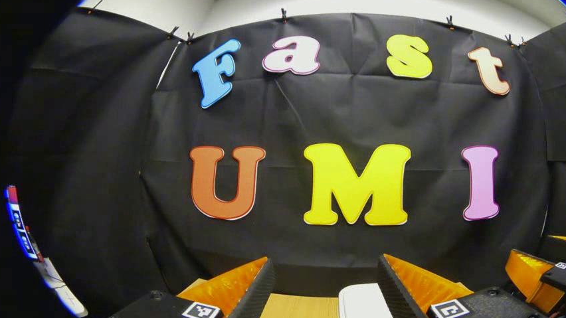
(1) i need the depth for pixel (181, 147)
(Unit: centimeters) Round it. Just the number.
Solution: 73
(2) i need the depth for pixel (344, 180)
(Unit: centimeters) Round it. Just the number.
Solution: 61
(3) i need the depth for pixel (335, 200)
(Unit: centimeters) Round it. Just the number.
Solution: 60
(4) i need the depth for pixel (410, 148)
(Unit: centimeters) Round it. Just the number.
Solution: 57
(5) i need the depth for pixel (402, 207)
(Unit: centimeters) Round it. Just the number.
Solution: 54
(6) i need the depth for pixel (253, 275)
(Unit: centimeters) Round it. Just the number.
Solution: 11
